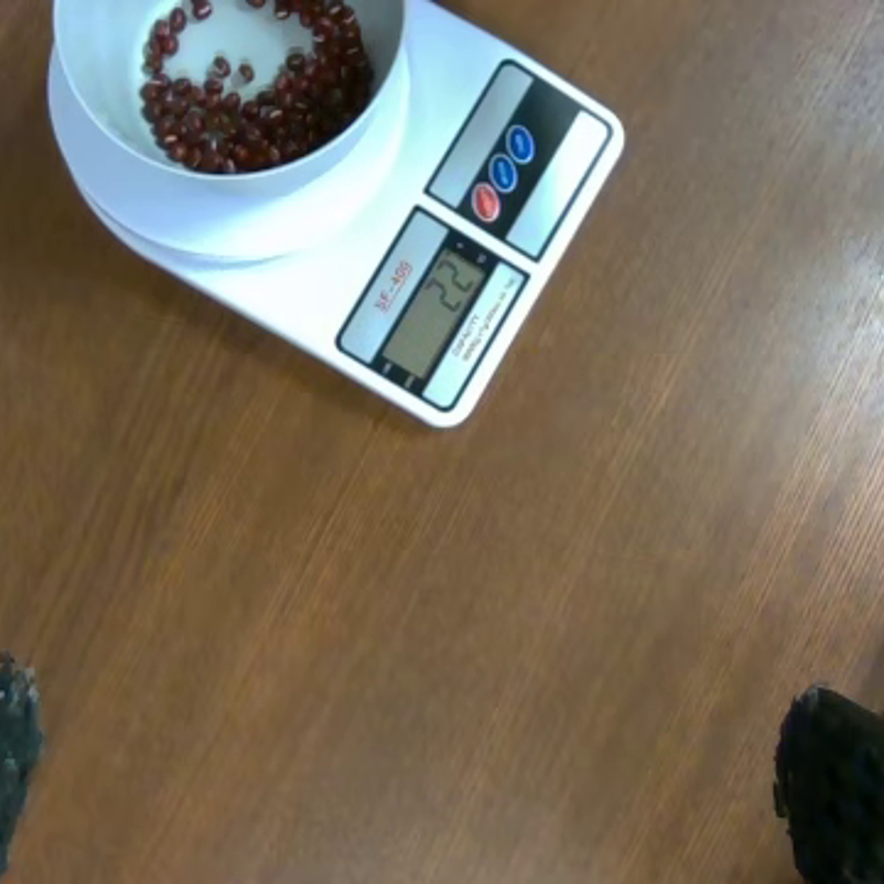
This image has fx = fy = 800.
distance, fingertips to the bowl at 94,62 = 282mm.
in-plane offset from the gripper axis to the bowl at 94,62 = Left by 118mm, up by 70mm.
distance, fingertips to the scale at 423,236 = 261mm.
